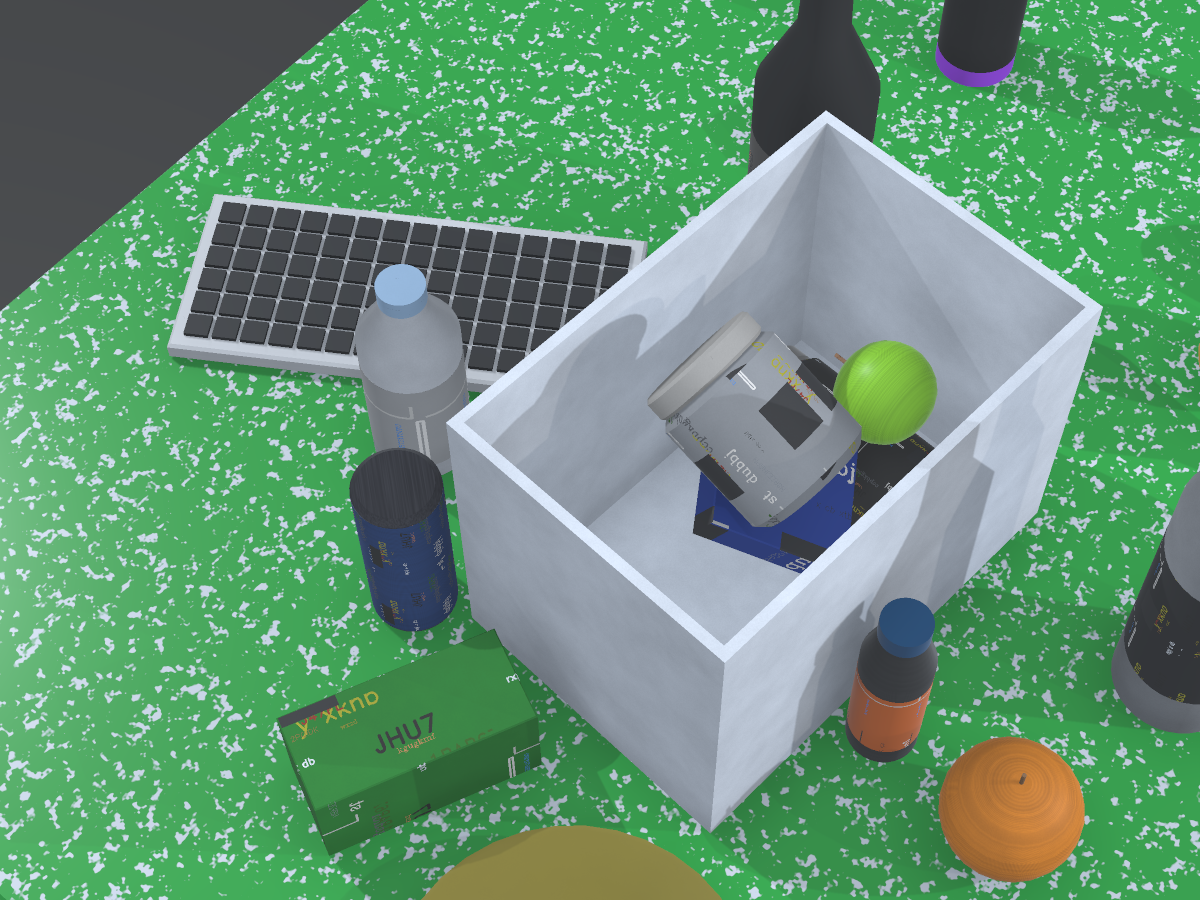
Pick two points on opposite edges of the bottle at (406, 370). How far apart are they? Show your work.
Physical size: about 6.2 cm
Opposite edges: (361, 376), (464, 363)
Size in pixels = sqrt((464 - 361)^2 + (376 - 363)^2) = 104 px
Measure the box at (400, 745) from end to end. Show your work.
Physical size: about 13.5 cm
Opposite edges: (301, 787), (526, 694)
Size in pixels = sqrt((526 - 301)^2 + (787 - 694)^2) = 243 px
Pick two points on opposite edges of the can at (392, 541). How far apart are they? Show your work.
Physical size: about 5.1 cm
Opposite edges: (361, 548), (449, 530)
Size in pixels = sqrt((449 - 361)^2 + (548 - 530)^2) = 90 px
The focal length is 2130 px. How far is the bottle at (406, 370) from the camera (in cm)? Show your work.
Depth = focal length * physical size / size in pixels = 2130 * 6.2 / 104 = 127.0 cm
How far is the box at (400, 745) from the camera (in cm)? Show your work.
Depth = focal length * physical size / size in pixels = 2130 * 13.5 / 243 = 118.3 cm
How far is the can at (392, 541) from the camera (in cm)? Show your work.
Depth = focal length * physical size / size in pixels = 2130 * 5.1 / 90 = 120.7 cm
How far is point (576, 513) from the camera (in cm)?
130.9
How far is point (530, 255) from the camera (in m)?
1.433
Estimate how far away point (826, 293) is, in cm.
134.8
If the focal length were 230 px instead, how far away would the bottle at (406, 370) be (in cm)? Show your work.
Depth = focal length * physical size / size in pixels = 230 * 6.2 / 104 = 13.7 cm
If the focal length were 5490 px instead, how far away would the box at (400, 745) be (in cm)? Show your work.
Depth = focal length * physical size / size in pixels = 5490 * 13.5 / 243 = 305.0 cm
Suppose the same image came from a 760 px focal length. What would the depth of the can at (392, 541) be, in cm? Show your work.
Depth = focal length * physical size / size in pixels = 760 * 5.1 / 90 = 43.1 cm
